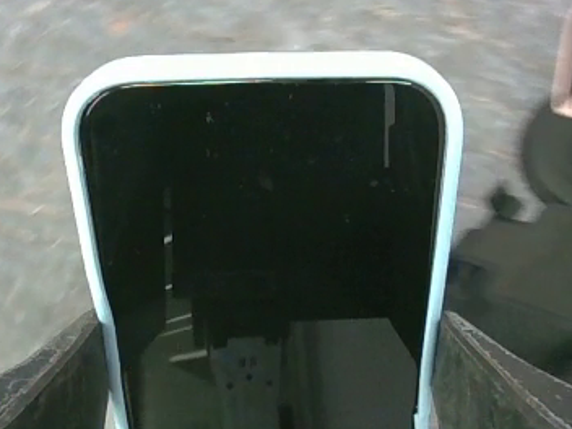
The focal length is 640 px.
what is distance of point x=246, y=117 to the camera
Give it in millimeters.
116 millimeters
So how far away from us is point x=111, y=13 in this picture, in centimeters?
54.6 centimeters
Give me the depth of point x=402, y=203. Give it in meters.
0.124 meters
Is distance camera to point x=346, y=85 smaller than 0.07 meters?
no
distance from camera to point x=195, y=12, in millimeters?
540 millimeters
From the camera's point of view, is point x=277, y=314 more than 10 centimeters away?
yes
